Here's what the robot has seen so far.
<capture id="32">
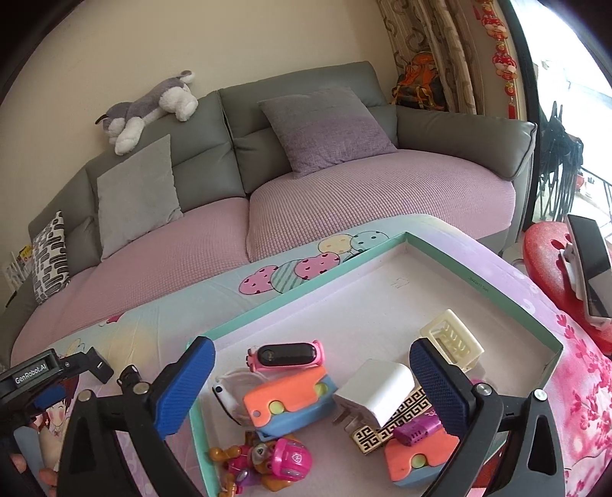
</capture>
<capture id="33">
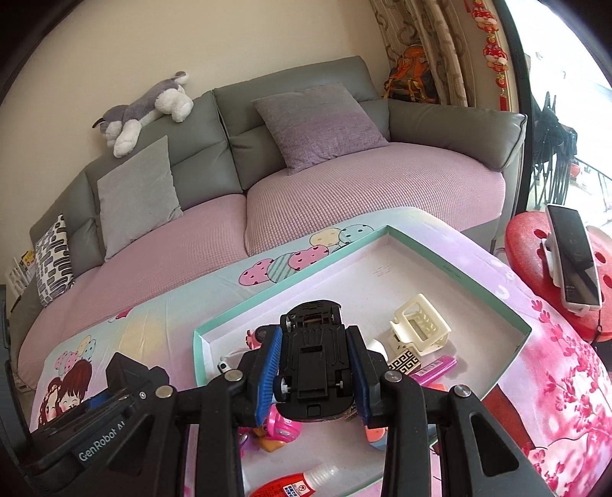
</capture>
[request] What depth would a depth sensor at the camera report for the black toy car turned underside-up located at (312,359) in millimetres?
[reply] 101
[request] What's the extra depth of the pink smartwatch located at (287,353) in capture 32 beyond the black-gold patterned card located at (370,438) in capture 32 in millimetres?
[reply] 40
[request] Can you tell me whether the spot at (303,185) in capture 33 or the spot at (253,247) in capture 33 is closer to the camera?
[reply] spot at (253,247) in capture 33
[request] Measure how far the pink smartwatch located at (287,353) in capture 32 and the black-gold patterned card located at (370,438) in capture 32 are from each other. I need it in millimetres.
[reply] 88
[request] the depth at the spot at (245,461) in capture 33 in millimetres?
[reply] 156
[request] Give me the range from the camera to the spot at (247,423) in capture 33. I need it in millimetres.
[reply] 64
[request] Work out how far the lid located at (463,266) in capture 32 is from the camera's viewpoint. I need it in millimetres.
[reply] 208
